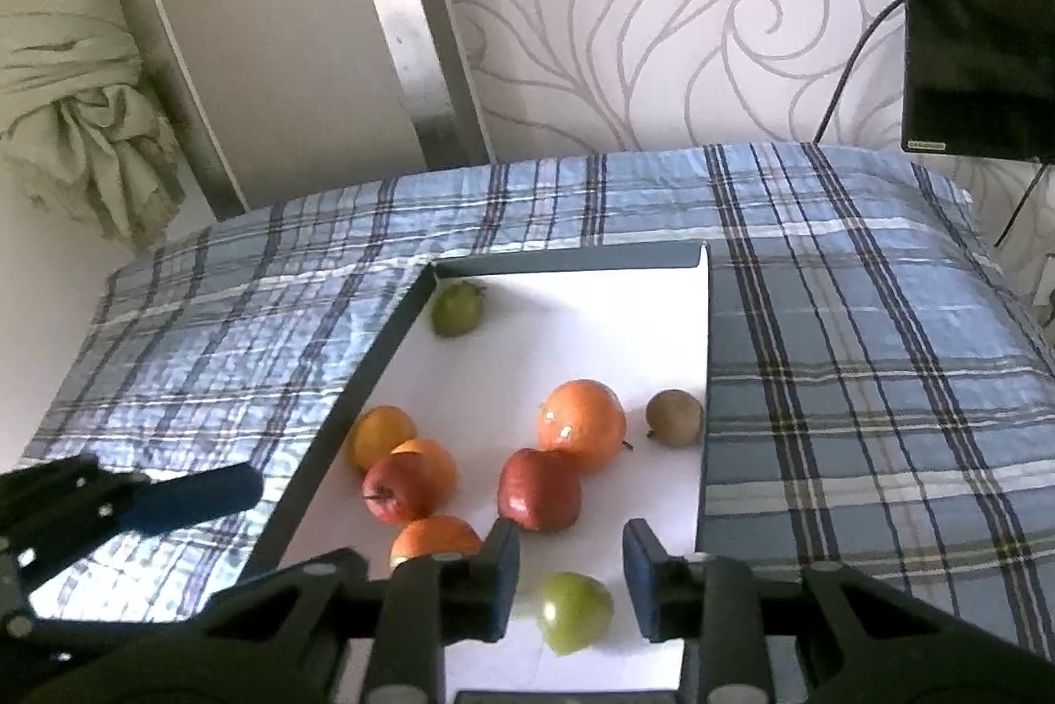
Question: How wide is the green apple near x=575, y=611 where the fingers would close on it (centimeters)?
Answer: Around 2.5 centimeters, I'd say.

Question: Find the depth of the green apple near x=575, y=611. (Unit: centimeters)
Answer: 18.5 centimeters, roughly.

